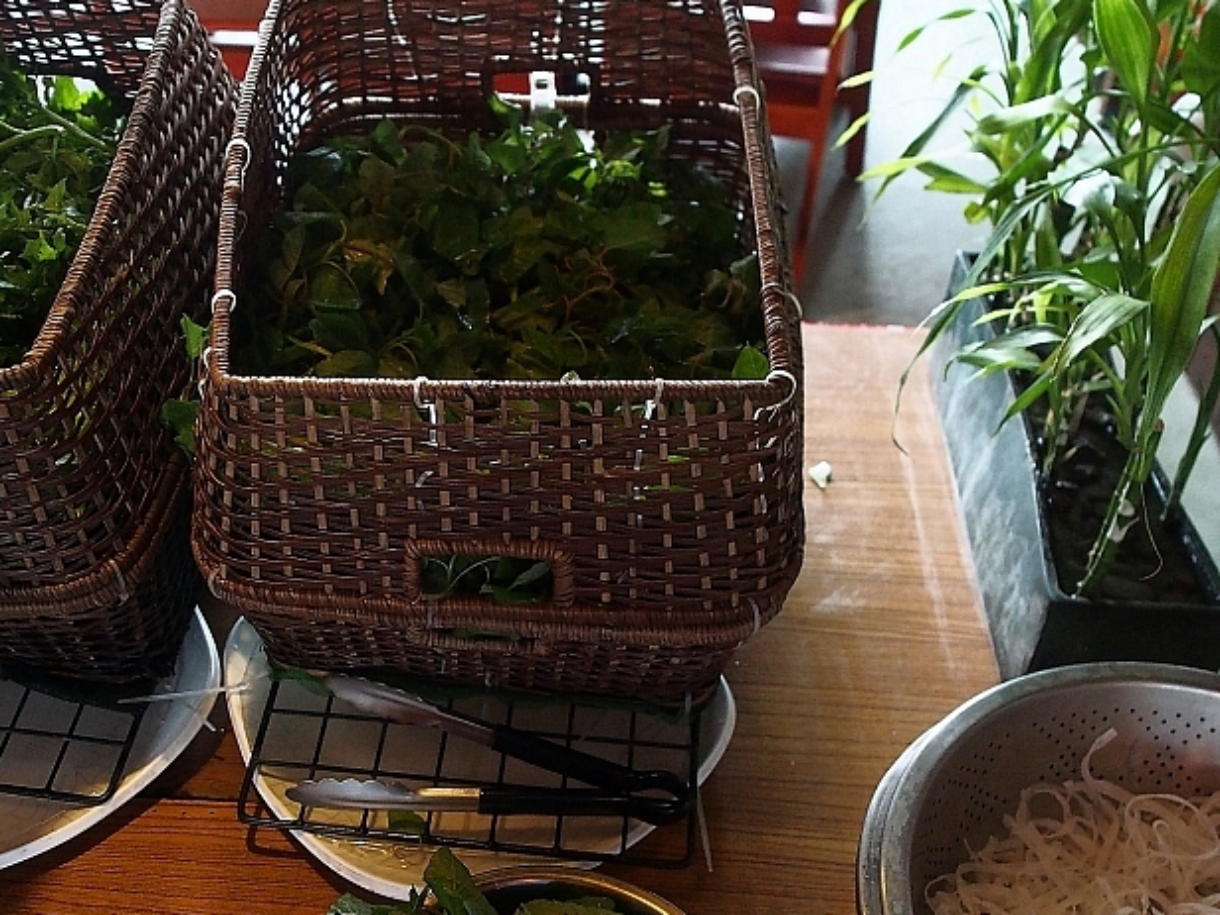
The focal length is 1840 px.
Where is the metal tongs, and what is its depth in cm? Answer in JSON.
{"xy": [494, 797], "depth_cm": 114.6}
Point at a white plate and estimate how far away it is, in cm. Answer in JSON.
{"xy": [395, 854], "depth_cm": 113.9}
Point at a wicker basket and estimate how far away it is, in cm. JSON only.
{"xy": [504, 450], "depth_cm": 100.3}
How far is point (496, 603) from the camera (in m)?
1.07
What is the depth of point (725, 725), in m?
1.21
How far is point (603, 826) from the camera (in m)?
1.15
